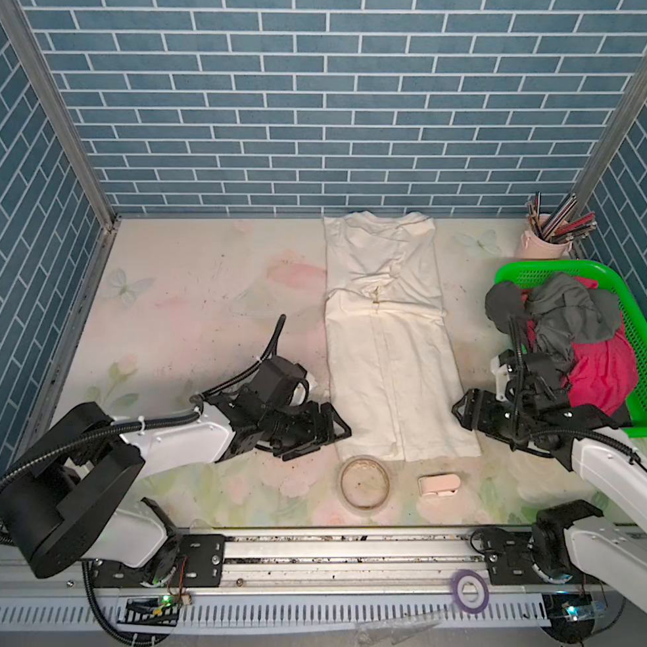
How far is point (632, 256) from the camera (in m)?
1.029
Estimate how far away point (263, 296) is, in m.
1.095
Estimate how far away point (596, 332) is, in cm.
88.9
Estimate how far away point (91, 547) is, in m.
0.461
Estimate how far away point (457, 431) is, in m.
0.884
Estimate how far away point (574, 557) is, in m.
0.632
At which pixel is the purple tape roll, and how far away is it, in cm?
(460, 579), 72.9 cm
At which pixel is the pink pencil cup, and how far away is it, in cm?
(531, 246), 106.2 cm
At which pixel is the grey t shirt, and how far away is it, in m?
(571, 311), 0.909 m
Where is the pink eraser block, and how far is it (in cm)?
(447, 484), 80.7 cm
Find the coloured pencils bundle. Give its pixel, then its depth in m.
(559, 224), 1.077 m
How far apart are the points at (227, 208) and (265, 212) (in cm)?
10.0
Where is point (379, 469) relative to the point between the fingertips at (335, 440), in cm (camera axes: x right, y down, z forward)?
7.5, 4.4, -1.5
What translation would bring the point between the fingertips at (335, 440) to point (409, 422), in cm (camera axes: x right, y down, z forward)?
14.0, -1.5, 4.8
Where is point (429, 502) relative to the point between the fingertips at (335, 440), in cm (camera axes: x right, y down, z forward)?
15.8, 9.2, -3.5
